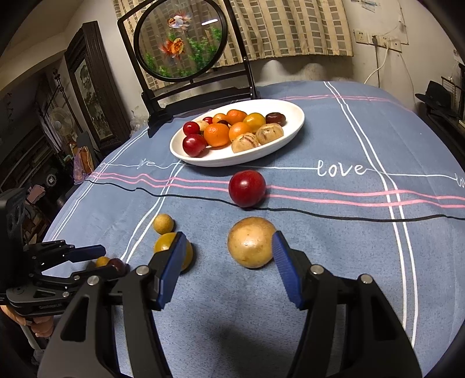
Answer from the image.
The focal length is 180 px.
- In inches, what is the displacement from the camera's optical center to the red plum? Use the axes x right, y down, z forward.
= (0.7, -0.1, 7.2)
